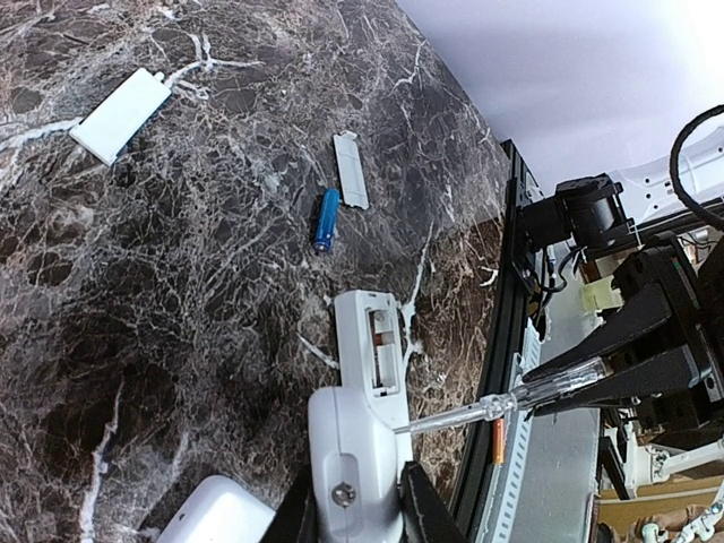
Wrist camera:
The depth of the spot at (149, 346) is 15 centimetres.
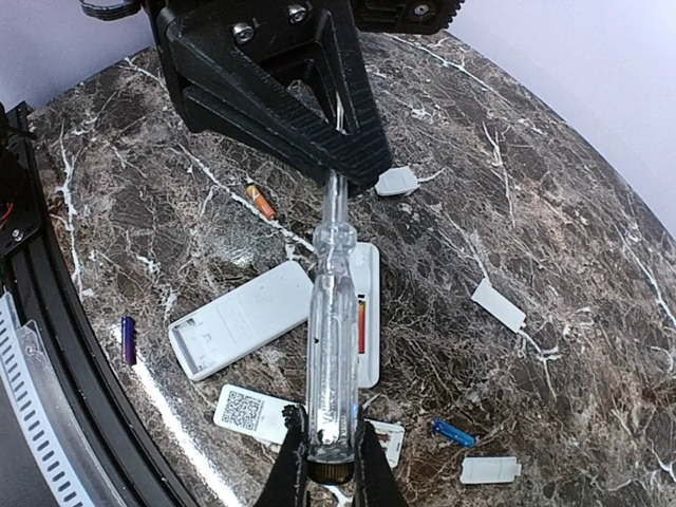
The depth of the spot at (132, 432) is 26 centimetres.
